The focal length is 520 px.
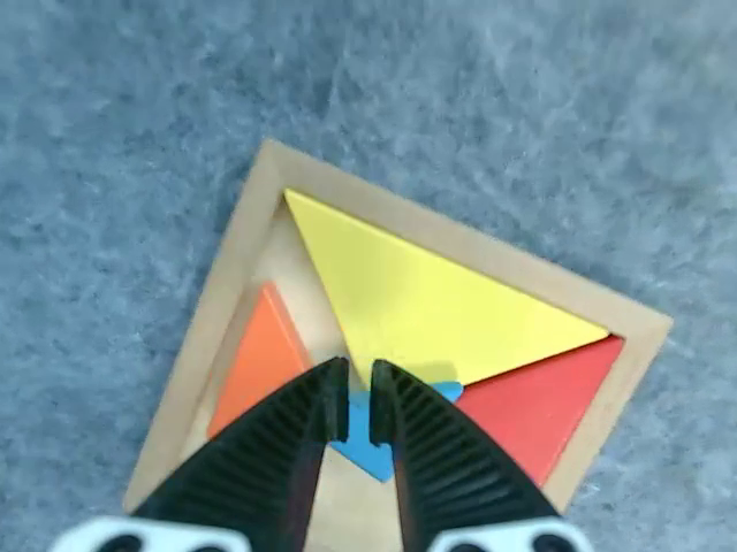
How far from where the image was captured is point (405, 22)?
0.15 m

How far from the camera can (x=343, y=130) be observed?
152 mm

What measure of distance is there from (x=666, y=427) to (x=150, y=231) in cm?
17.1

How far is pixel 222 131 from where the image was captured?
0.506 feet

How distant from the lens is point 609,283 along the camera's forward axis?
0.516 ft

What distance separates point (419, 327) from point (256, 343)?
5.0 cm

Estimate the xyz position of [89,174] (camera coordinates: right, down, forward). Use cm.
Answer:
(-8.2, -2.9, 15.7)

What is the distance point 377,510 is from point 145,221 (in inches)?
4.66

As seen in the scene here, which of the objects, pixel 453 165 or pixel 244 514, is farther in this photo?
pixel 453 165

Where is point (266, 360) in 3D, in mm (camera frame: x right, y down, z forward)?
(-30, 28, 162)

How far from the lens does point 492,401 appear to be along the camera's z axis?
0.16 meters

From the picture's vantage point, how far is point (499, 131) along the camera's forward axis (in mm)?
150

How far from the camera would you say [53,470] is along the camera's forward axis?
0.17 m

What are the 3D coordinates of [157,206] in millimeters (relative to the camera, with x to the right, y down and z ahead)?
(-62, -19, 159)

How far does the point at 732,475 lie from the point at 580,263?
88 mm

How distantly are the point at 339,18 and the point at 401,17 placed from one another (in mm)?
17

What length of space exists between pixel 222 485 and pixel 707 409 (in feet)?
0.50

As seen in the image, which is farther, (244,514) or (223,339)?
(223,339)

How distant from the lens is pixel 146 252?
0.16m

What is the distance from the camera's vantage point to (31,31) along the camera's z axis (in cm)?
15.1

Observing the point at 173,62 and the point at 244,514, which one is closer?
the point at 244,514
